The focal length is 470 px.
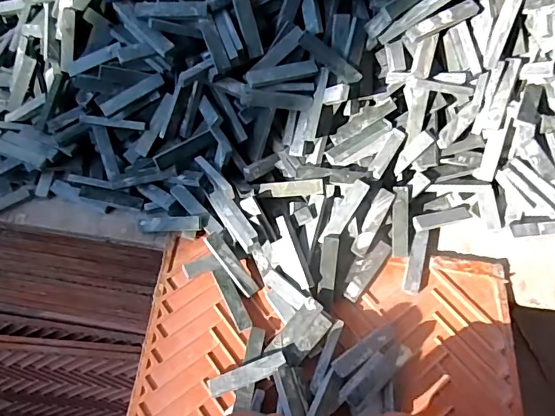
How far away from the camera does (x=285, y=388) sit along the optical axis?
344 millimetres

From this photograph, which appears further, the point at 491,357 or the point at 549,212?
the point at 549,212

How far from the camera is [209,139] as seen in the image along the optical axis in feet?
1.40

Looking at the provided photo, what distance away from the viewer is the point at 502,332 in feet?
1.32

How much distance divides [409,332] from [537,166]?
0.638 ft

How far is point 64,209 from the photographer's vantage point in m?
0.42

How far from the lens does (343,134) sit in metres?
0.43

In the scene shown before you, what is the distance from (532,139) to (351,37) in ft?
0.61

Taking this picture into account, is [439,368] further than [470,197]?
No

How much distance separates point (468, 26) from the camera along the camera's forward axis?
15.97 inches

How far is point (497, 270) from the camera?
1.393 ft

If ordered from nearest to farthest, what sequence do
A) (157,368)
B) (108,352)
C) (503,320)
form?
(157,368) → (503,320) → (108,352)

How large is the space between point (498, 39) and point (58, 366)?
58.0cm

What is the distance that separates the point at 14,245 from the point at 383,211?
1.460 ft

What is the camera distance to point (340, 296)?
0.40 meters

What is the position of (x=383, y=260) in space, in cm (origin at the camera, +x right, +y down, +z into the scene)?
(9.0, 4.5, 41.8)

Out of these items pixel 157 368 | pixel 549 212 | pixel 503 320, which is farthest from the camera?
pixel 549 212

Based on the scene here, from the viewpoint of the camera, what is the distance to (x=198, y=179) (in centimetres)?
40.9

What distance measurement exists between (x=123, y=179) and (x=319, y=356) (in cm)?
22.5

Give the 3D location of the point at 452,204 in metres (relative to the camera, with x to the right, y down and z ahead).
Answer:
(0.155, -0.003, 0.442)

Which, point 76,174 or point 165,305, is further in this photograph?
point 76,174

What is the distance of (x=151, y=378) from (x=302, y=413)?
121mm

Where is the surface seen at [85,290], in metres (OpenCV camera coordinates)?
(-0.239, 0.102, 0.554)
